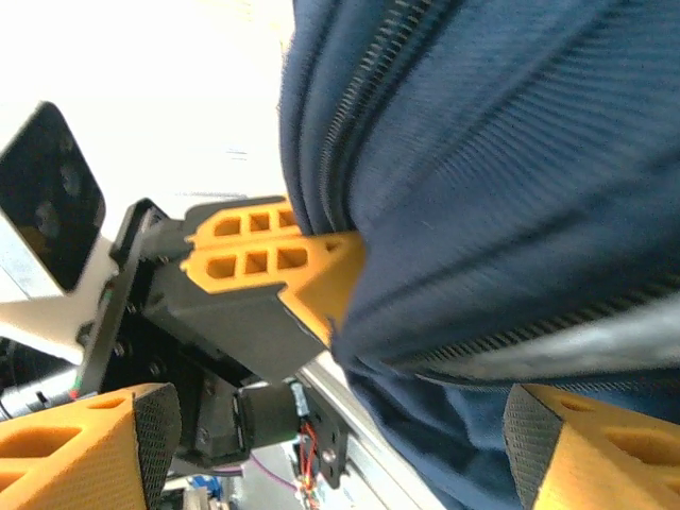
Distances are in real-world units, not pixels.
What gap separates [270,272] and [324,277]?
0.017 metres

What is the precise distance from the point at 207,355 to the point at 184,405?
18 mm

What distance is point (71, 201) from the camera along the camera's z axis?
12.8 centimetres

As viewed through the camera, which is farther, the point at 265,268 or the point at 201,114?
the point at 201,114

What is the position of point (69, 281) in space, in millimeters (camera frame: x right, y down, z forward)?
(-79, 8, 123)

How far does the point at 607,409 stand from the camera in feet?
0.251

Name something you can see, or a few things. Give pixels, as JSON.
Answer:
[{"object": "bag", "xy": [510, 159]}]

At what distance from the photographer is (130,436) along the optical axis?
76mm

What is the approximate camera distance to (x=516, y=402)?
0.291 ft

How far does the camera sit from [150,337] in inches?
5.41

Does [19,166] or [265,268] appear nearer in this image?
[19,166]

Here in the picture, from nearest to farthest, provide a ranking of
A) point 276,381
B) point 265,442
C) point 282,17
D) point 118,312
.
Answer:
1. point 118,312
2. point 276,381
3. point 265,442
4. point 282,17

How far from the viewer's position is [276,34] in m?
0.521

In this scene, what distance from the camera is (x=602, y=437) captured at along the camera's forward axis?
68 mm

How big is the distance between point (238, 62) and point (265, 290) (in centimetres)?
65.3

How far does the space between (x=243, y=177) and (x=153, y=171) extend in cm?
14.3

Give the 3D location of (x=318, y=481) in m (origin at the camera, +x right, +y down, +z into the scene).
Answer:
(-0.021, 0.245, 0.444)

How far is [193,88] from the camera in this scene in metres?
0.655
